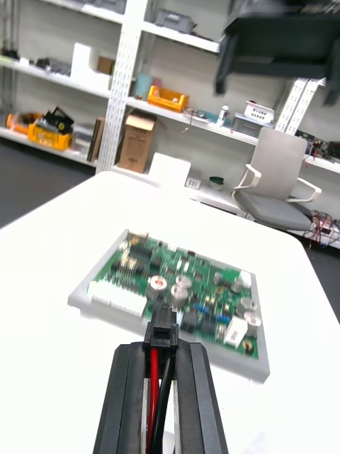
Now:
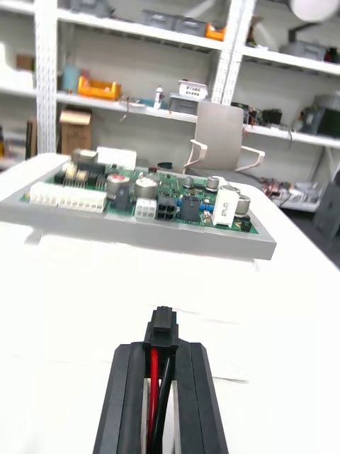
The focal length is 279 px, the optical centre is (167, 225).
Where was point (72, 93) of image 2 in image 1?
[142, 99]
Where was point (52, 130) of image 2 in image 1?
[117, 130]
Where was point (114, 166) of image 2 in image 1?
[160, 243]
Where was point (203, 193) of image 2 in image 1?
[227, 292]
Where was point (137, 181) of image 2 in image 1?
[172, 288]
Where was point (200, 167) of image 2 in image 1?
[250, 192]
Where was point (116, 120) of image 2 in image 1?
[178, 130]
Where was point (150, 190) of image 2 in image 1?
[180, 301]
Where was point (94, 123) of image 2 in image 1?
[157, 129]
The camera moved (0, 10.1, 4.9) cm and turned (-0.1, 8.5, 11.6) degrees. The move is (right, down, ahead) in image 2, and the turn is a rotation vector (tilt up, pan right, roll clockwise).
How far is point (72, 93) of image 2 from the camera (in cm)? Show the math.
Match in image 1: (142, 99)
Lens distortion: small
With the camera's turn undone = (142, 99) rotated by (0.1, -8.5, -11.6) degrees = (74, 107)
Disparity in y = 107 − 93 = 14 px
Pixels from centre = 107 − 225 = -118 px
Depth = (focal length × move down − pixels from centre × move ahead) / disparity = (279 × 10.1 − (-118) × 4.9) / 14 = (2817.9 − (-578.2)) / 14 = 3396.1 / 14 = 242.6 cm
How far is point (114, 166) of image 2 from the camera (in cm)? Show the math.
Match in image 1: (160, 243)
Lens distortion: small
With the camera's turn undone = (160, 243) rotated by (0.1, -8.5, -11.6) degrees = (122, 248)
Disparity in y = 248 − 166 = 82 px
Pixels from centre = 248 − 225 = 23 px
Depth = (focal length × move down − pixels from centre × move ahead) / disparity = (279 × 10.1 − 23 × 4.9) / 82 = (2817.9 − 112.7) / 82 = 2705.2 / 82 = 33.0 cm
